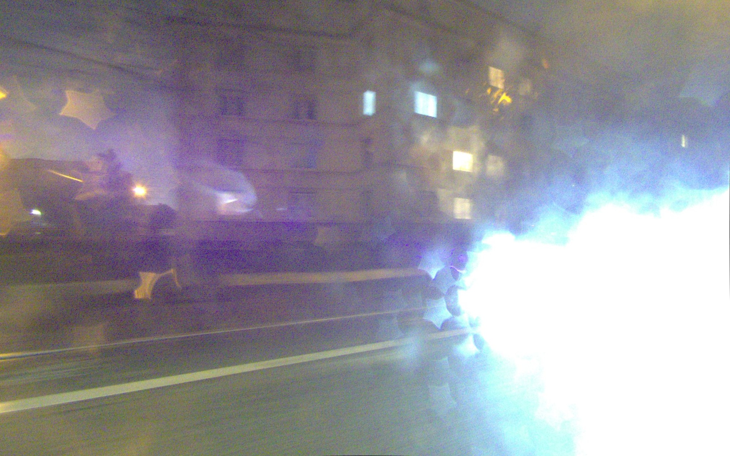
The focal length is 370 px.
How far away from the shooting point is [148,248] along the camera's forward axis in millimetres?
9007

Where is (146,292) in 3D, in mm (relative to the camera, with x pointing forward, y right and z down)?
(8085, -4776, 1283)

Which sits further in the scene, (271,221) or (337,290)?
(271,221)

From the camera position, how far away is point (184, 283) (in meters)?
8.60

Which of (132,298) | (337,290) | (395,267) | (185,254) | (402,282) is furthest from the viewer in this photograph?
(395,267)

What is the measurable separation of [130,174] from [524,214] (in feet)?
81.7

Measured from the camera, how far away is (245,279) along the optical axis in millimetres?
10024

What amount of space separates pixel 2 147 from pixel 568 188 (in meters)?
63.9

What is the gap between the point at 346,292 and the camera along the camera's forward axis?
9308 millimetres

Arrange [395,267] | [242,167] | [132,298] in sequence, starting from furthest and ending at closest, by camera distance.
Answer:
[242,167], [395,267], [132,298]

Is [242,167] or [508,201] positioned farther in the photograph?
[508,201]

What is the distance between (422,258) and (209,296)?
24.7ft

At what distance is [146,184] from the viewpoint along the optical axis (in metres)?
13.3

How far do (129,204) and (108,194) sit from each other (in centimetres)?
81

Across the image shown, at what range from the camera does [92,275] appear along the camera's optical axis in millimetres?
8417

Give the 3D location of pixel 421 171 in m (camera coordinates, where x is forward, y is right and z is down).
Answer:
(22.41, 3.19, -3.38)

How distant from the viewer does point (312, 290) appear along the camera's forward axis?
30.4 feet

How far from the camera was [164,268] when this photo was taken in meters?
9.67

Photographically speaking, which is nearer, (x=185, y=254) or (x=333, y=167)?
(x=185, y=254)

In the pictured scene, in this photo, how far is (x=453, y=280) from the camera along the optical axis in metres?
11.6

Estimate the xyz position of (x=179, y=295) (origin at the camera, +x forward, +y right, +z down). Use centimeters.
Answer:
(812, -408, 134)

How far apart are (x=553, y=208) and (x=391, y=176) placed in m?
15.8

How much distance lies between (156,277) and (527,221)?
2522cm
